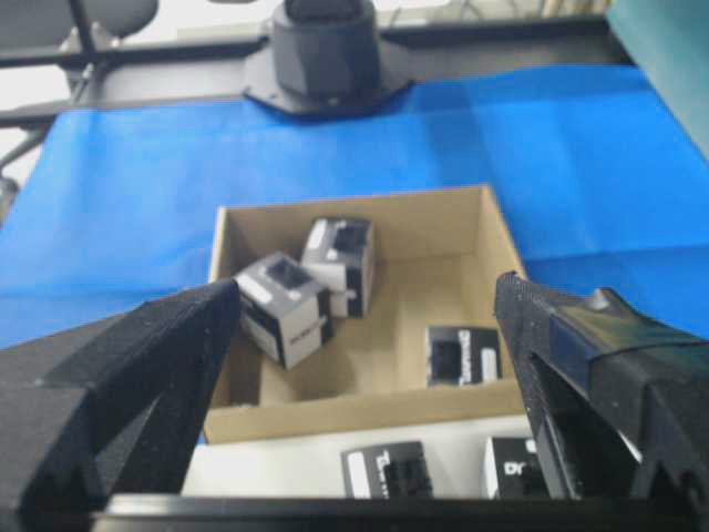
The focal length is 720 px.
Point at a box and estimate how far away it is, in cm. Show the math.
Pixel: (286, 320)
Opposite edges: (245, 269), (321, 345)
Size in pixels = √((321 − 245)² + (345 − 269)²) = 107 px
True size ≈ 7.9 cm
Distance = focal length × true size / size in pixels = 720 × 7.9 / 107 = 53.2 cm
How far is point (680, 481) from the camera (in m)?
0.085
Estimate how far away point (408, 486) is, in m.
0.384
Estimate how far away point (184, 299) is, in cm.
13.1
